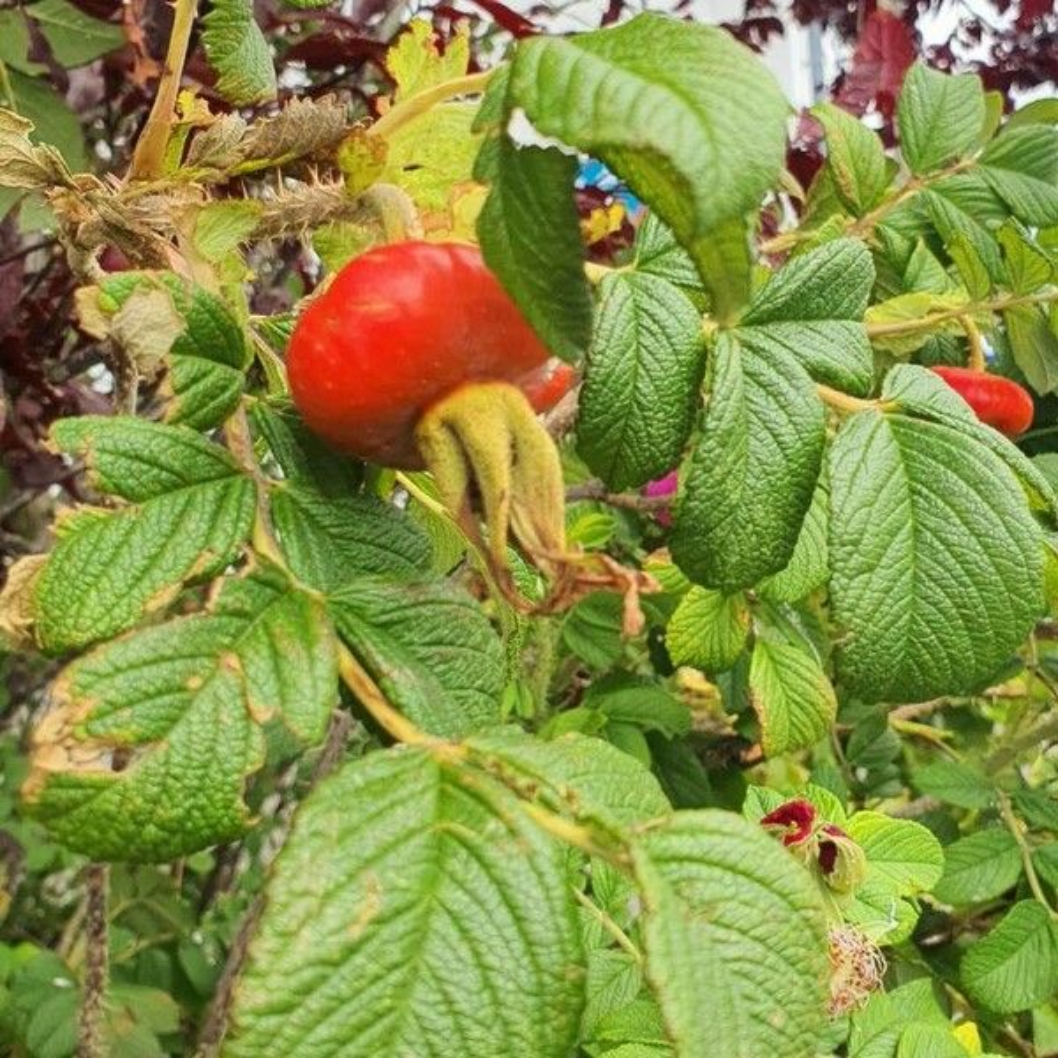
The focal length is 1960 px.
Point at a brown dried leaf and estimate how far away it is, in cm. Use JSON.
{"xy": [295, 133], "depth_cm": 23.3}
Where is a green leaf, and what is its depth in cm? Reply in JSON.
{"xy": [411, 926], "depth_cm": 17.6}
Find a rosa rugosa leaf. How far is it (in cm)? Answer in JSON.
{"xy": [182, 722], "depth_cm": 18.8}
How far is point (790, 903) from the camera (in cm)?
18.6
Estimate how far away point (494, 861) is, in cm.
17.9
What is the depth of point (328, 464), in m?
0.228
